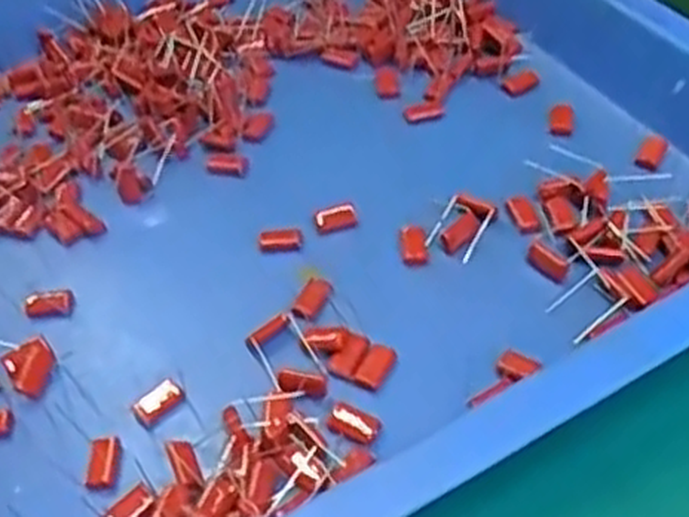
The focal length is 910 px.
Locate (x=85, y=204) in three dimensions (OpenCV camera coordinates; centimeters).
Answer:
(-10.3, -2.2, 36.5)

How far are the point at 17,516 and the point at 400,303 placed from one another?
13.9 cm

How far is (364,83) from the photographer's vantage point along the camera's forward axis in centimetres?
40.3

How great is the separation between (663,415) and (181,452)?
14.6cm

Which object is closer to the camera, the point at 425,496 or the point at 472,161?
the point at 425,496

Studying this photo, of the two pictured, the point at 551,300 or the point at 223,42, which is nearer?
the point at 551,300

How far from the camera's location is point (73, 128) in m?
0.392

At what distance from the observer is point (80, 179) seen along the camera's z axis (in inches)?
14.71

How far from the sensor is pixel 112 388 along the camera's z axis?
0.300 metres

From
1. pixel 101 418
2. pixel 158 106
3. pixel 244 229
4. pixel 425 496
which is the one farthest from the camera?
pixel 158 106

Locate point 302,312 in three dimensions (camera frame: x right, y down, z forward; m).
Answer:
(-0.014, 0.019, 0.313)

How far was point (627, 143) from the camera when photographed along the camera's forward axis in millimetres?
364

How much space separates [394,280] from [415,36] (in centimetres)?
14.1

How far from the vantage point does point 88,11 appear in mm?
440

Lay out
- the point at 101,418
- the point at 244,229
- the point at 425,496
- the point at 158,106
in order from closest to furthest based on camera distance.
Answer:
the point at 425,496 → the point at 101,418 → the point at 244,229 → the point at 158,106

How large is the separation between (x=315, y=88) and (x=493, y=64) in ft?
0.261

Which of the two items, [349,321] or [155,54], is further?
[155,54]

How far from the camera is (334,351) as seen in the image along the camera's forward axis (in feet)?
0.988

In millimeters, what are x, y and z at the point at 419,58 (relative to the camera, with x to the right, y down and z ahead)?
(34, -89, 408)

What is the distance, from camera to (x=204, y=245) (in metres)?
0.344

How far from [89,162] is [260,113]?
7.4 cm

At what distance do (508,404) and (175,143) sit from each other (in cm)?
19.2

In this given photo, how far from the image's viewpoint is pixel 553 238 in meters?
0.327
